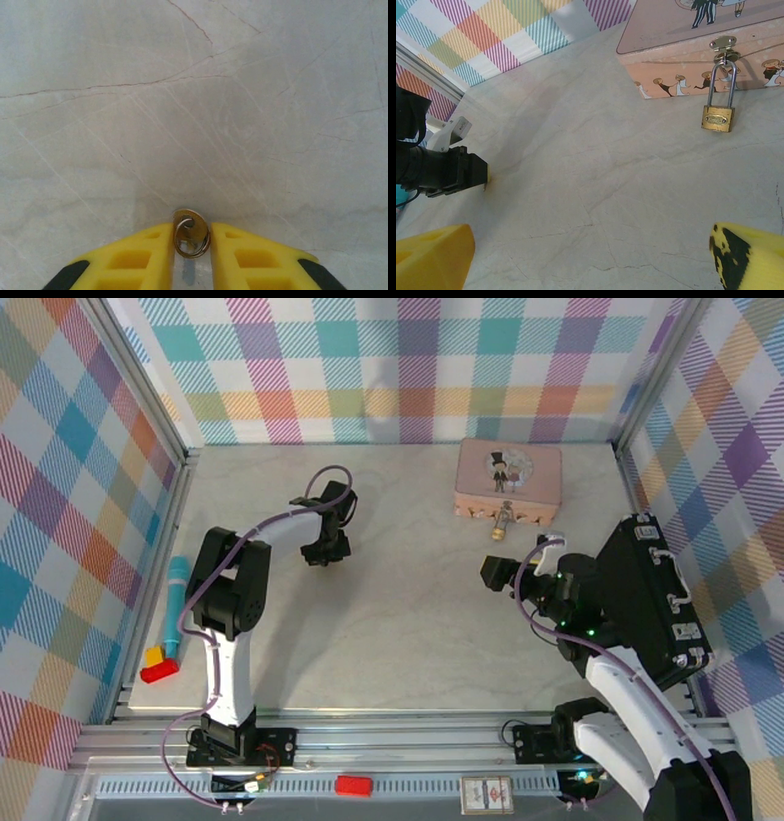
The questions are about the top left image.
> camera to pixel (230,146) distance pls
90 millimetres
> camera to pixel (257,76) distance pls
86 millimetres
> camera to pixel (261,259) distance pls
72 millimetres
